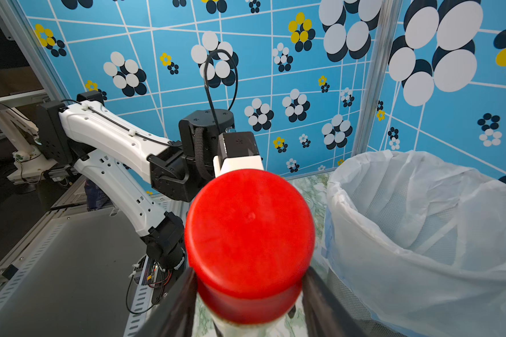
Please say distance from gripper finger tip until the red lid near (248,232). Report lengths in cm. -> 2.8
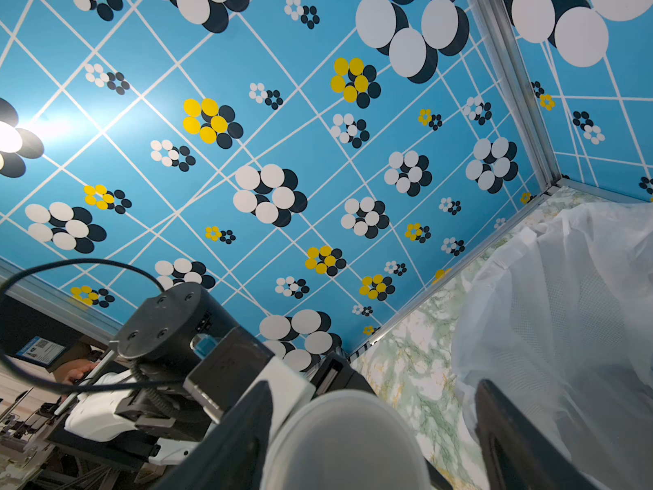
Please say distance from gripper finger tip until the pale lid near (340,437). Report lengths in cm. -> 1.5
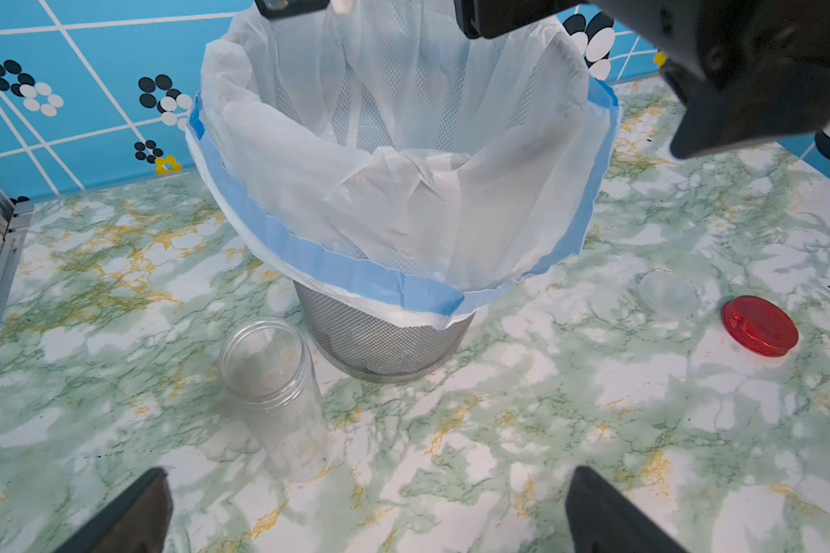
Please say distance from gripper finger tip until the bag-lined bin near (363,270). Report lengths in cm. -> 15.5
